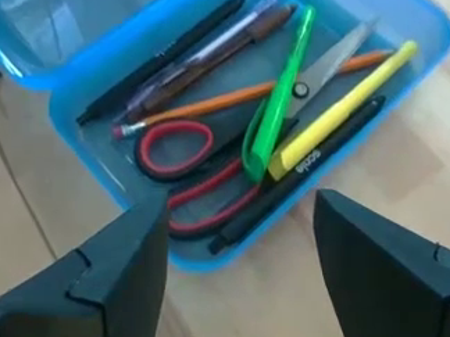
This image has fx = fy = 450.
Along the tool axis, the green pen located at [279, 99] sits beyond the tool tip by 16 centimeters.
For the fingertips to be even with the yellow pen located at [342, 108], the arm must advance 16 centimeters.
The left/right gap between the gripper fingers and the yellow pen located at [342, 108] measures 7 centimeters right.
